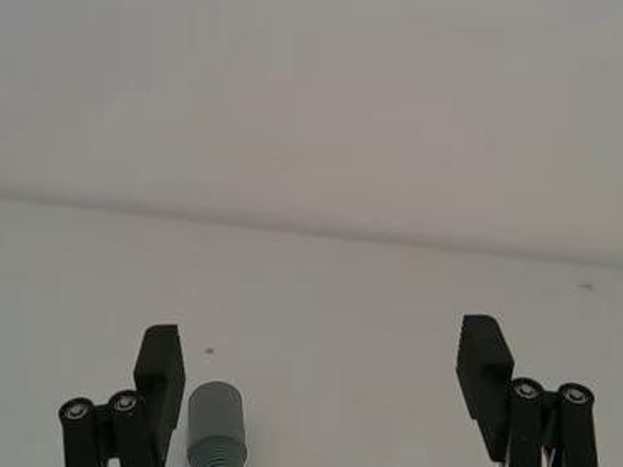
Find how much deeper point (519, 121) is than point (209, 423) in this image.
0.156m.
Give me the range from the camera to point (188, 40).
0.441m.
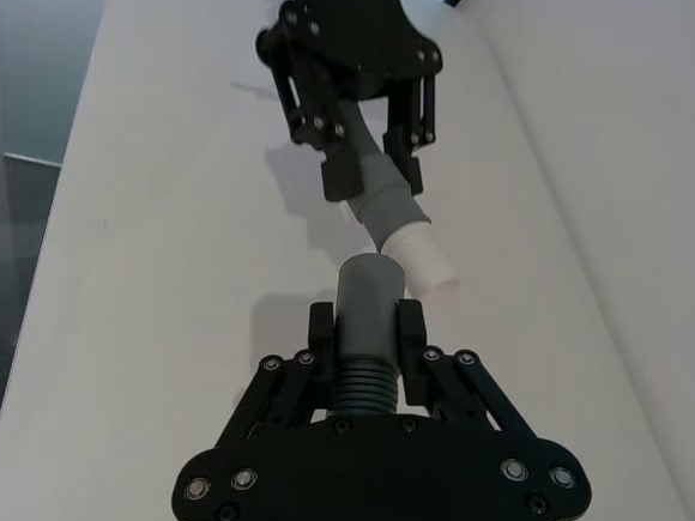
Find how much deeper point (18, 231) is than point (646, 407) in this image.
0.638m.
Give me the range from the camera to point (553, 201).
0.487m.
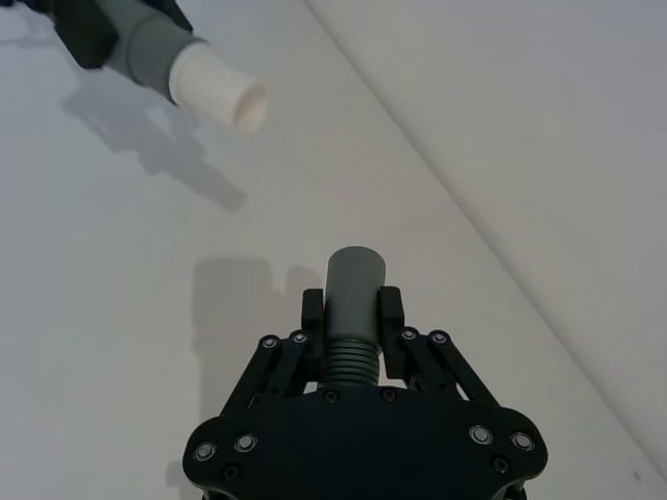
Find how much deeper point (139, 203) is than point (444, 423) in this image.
0.162m.
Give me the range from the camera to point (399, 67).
0.443m.
